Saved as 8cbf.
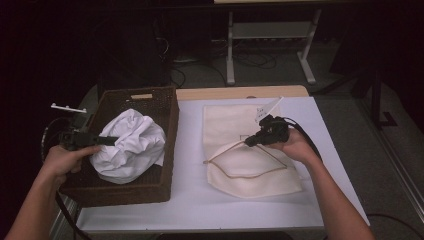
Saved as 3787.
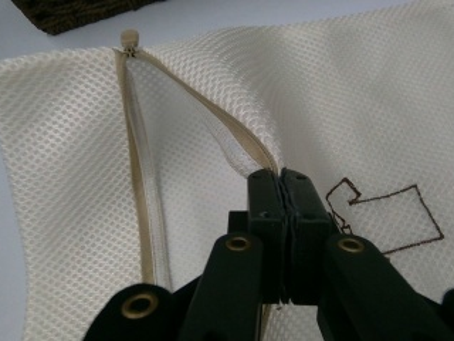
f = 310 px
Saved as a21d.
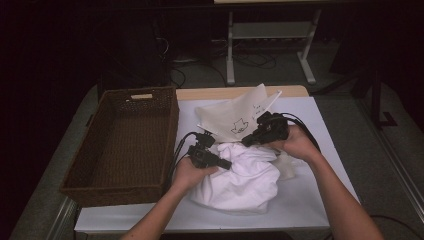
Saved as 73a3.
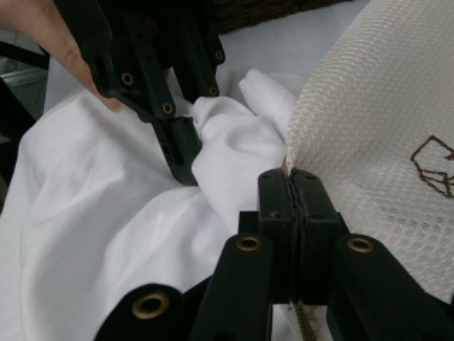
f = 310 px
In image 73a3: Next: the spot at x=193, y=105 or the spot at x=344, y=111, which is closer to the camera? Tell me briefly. the spot at x=344, y=111
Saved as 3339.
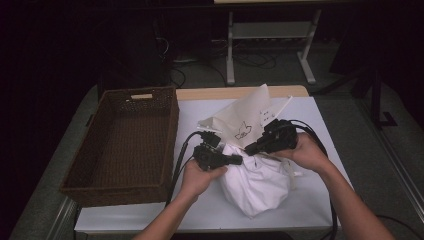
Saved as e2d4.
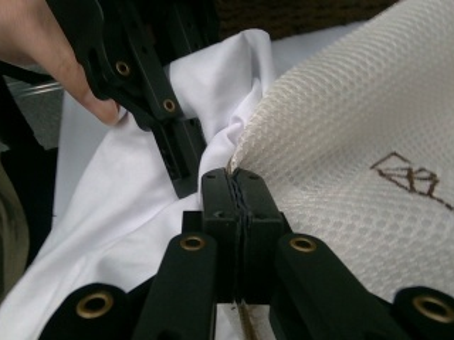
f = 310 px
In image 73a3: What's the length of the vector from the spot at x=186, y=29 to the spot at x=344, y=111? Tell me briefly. approx 95 mm
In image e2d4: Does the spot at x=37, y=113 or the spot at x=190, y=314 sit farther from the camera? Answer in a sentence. I think the spot at x=37, y=113.
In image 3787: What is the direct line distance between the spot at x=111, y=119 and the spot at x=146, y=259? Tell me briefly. About 76 mm.
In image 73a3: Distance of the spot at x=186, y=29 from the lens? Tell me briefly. 169 mm or so.
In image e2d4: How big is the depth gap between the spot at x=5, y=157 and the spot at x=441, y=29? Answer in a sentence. The spot at x=5, y=157 is 230 mm farther back.
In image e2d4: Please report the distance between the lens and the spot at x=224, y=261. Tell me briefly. Depth: 79 mm.
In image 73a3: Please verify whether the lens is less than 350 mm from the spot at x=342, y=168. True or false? True.
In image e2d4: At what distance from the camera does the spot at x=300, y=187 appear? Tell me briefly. Roughly 163 mm.
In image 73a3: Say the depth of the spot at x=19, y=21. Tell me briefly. Maybe 167 mm.
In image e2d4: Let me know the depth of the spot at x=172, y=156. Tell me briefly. Approximately 158 mm.
